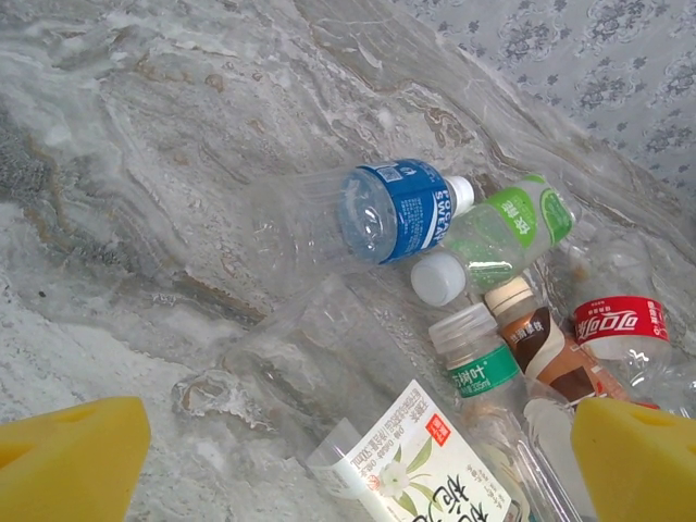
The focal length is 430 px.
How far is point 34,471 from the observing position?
6.3 cm

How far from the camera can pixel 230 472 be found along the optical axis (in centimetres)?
20.9

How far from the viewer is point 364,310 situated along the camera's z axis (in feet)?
0.92

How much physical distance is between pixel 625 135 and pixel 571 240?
23.4 centimetres

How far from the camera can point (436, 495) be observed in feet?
0.65

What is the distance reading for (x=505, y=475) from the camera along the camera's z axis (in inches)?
9.09

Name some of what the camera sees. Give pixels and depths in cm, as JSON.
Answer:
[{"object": "white-label bottle", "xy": [435, 462], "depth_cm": 20.3}]

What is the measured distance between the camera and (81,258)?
219mm

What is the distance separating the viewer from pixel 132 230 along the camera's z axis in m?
0.24

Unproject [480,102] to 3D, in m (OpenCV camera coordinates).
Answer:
(0.131, -0.164, 0.439)

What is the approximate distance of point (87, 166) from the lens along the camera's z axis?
0.24m

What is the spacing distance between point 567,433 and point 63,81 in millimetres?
374

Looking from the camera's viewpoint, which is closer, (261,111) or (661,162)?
(261,111)

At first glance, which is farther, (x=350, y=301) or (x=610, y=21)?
(x=610, y=21)

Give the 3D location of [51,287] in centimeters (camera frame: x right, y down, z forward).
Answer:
(-14.9, 1.3, 20.8)

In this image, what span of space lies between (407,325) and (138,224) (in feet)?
0.58

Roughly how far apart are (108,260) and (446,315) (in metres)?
0.22

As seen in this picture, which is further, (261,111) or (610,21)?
(610,21)
